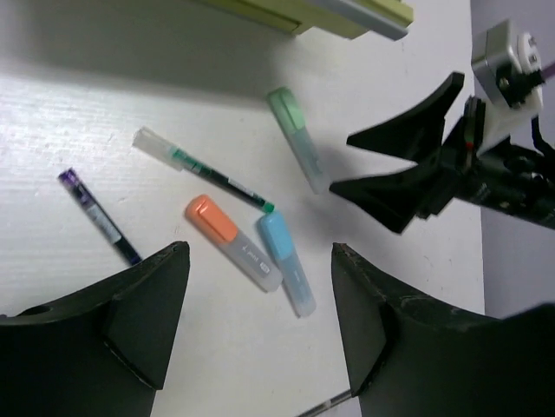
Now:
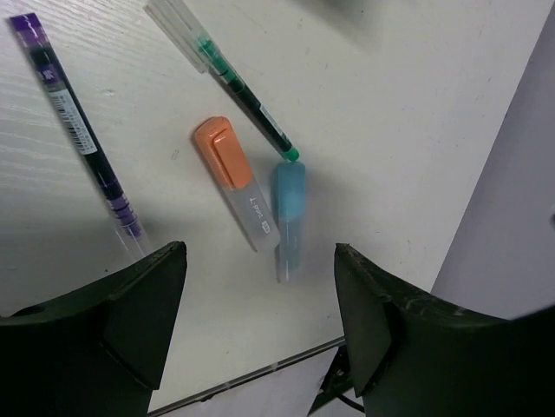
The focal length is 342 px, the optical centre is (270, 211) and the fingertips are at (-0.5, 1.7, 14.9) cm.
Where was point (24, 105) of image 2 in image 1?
[73, 222]
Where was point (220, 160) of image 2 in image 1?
[209, 224]
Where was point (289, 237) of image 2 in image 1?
[289, 272]
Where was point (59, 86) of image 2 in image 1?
[91, 204]
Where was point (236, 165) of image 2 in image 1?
[222, 224]
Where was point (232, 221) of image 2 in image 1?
[237, 270]
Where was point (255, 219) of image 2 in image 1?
[253, 263]
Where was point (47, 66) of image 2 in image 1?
[82, 194]
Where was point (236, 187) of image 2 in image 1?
[227, 240]
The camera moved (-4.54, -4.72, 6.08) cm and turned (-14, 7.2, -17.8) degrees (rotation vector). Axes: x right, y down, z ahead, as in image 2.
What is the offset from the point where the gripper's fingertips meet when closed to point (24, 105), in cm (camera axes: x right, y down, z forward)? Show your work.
Same point in image 1: (73, 222)
Lens distortion: small
Without the rotation = (73, 222) rotated by (14, -7.2, 17.8) degrees = (21, 58)
Shift in y = 58 - 105 = -47 px
Pixels from centre = 58 - 211 = -153 px
Depth = (focal length * move down - pixels from centre * move ahead) / shift = (342 * (-4.72) - (-153) * 6.08) / (-47) = (-1614.24 - (-930.24)) / (-47) = -684 / (-47) = 14.6 cm
Right of the camera: about -10.7 cm
Down from the camera: about -4.6 cm
Offset = (right, down, depth) - fingertips = (-10.7, -4.6, 14.6) - (-0.5, 1.7, 14.9) = (-10.2, -6.3, -0.3) cm
Is that point where the fingertips would close? no
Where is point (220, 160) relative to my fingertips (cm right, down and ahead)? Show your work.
Same point in image 1: (209, 224)
Lens distortion: small
Without the rotation = (209, 224) rotated by (14, -7.2, 17.8) degrees = (174, 112)
Shift in y = 112 - 160 = -48 px
Pixels from centre = 112 - 211 = -99 px
Depth = (focal length * move down - pixels from centre * move ahead) / shift = (342 * (-4.72) - (-99) * 6.08) / (-48) = (-1614.24 - (-601.92)) / (-48) = -1012.32 / (-48) = 21.1 cm
Right of the camera = (x - centre x) * depth / focal length = (220 - 270) * 21.1 / 342 = -3.1 cm
Down from the camera = (y - centre y) * depth / focal length = (160 - 211) * 21.1 / 342 = -3.1 cm
Offset = (right, down, depth) - fingertips = (-3.1, -3.1, 21.1) - (-0.5, 1.7, 14.9) = (-2.6, -4.8, 6.2) cm
Is that point where the fingertips would close? no
